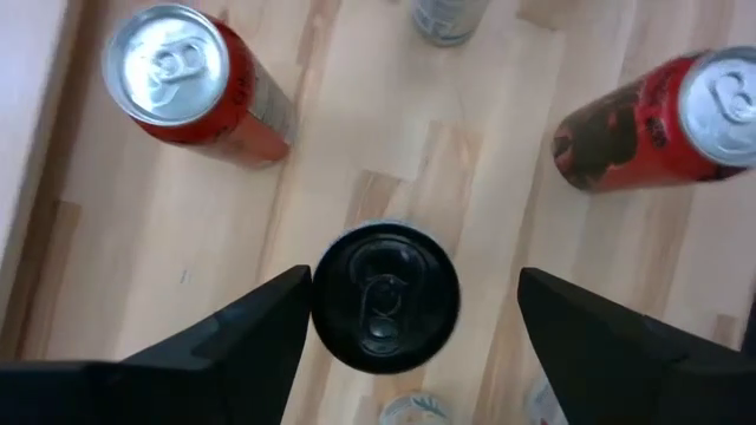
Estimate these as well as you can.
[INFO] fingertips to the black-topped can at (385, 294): 1.9 centimeters
